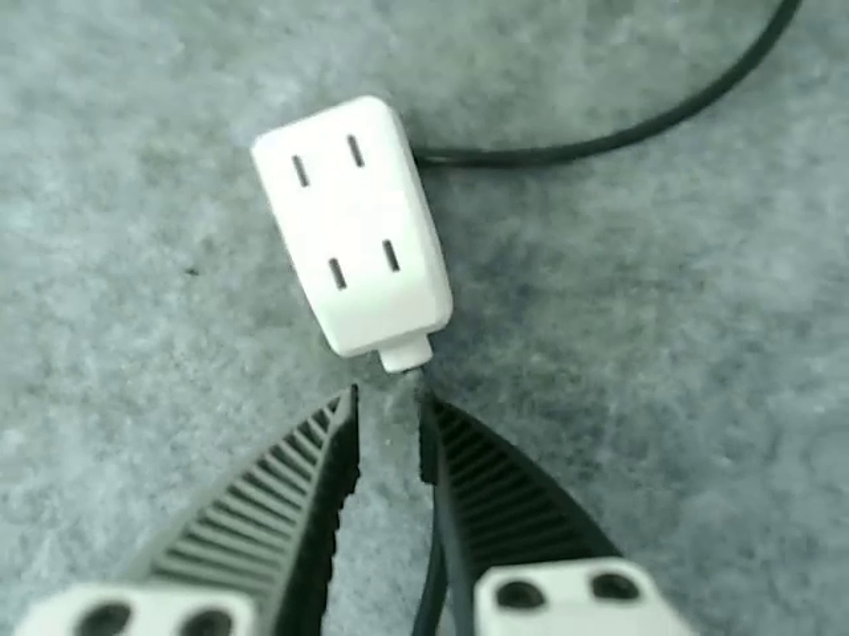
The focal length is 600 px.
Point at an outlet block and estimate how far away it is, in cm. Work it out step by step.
Pixel: (356, 225)
Edge pixels: (316, 114), (411, 369)
Apparent span = √((411 − 316)² + (369 − 114)²) = 272 px
True span ≈ 5.8 cm
Distance from the camera = focal length × true span ÷ apparent span = 600 × 5.8 ÷ 272 = 12.8 cm
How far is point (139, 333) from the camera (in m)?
0.15
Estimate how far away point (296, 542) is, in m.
0.09
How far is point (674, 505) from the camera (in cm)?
14.0
